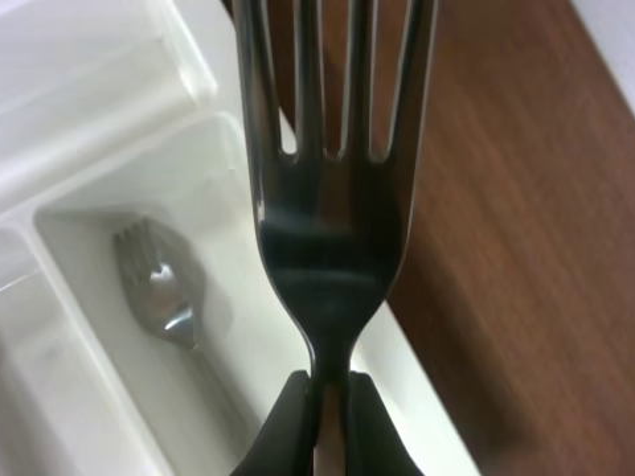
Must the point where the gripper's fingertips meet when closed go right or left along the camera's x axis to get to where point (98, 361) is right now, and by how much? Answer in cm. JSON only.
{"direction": "left", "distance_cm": 9.5}

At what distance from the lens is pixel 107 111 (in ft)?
0.790

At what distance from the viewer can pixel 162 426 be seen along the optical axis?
0.195 metres

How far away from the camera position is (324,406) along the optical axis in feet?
0.272

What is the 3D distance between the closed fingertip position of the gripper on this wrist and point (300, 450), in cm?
2.5

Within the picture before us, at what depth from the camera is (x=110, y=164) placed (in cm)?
19.7

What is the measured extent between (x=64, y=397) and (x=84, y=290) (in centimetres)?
7.7

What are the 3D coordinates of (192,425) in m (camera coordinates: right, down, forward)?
(-0.062, 0.093, 0.214)

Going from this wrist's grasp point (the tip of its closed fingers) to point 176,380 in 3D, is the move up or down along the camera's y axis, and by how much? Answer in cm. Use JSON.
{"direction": "down", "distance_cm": 3.7}

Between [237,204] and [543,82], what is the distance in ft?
0.648

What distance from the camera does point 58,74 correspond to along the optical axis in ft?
0.785

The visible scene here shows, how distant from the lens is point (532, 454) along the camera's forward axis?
24.2cm

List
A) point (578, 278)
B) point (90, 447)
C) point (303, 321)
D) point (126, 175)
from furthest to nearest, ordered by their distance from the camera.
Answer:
1. point (578, 278)
2. point (90, 447)
3. point (126, 175)
4. point (303, 321)

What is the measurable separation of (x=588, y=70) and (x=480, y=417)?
219mm

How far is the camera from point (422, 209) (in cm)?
24.6

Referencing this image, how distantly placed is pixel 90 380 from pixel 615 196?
32.1cm

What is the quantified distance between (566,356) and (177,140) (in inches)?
9.64

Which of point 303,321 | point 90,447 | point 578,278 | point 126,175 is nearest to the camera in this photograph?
point 303,321

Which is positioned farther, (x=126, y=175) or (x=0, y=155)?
(x=0, y=155)

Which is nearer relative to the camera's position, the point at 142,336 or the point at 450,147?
the point at 142,336

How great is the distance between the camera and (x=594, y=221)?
0.833 ft

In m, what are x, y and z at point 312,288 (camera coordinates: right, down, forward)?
(-0.001, 0.010, 0.083)

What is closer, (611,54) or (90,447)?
(90,447)

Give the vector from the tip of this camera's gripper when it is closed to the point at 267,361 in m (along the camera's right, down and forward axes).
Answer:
(-0.029, 0.032, 0.138)

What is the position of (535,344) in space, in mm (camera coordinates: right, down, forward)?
(127, 62, 246)

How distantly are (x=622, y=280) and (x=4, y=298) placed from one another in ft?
1.141

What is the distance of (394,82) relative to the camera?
24.5cm
